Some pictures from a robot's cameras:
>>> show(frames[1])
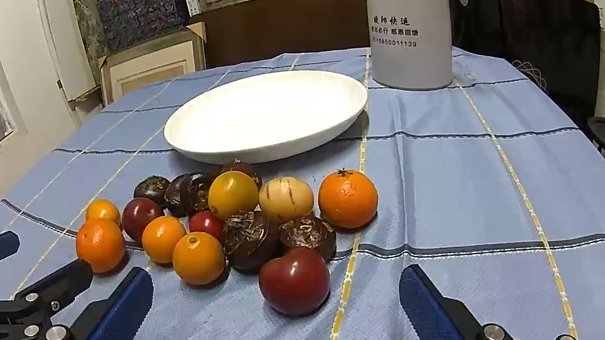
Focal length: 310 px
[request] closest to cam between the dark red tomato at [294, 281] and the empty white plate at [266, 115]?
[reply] the dark red tomato
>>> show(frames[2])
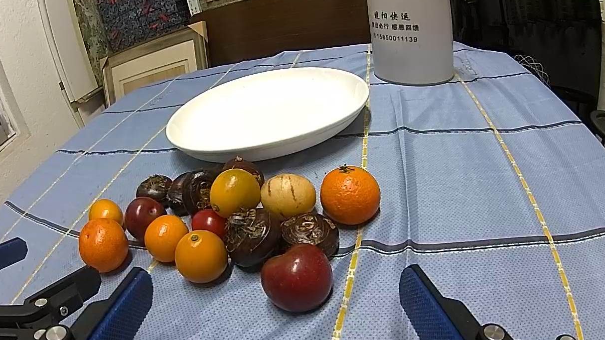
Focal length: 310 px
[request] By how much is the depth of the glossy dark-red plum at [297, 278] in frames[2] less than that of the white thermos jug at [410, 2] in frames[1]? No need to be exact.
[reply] 193 mm
